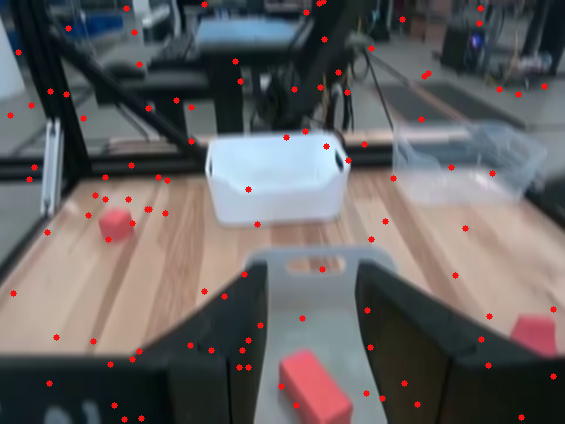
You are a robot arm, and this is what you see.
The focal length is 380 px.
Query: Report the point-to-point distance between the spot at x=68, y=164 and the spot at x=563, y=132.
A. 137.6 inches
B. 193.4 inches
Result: A. 137.6 inches
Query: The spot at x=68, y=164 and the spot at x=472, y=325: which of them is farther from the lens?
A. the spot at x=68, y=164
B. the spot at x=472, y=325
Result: A. the spot at x=68, y=164
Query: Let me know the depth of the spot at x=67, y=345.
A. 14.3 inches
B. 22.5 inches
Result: A. 14.3 inches
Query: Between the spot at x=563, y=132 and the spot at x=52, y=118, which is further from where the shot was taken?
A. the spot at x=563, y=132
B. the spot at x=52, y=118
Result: A. the spot at x=563, y=132
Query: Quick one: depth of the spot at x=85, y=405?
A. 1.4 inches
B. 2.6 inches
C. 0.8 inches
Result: A. 1.4 inches
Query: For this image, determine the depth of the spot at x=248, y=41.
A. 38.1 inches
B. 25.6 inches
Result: A. 38.1 inches
